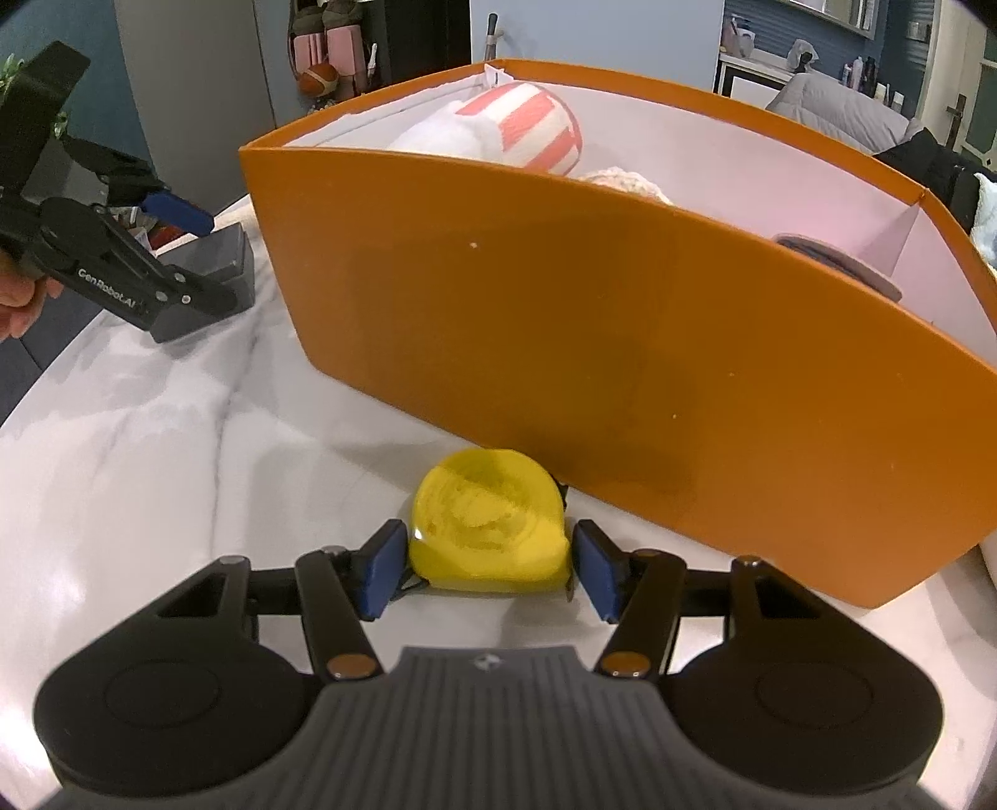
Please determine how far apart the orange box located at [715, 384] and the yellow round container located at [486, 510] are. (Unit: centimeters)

7.3 cm

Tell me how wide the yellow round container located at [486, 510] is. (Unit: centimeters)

4.4 cm

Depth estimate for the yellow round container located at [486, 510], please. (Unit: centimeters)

13.5 cm

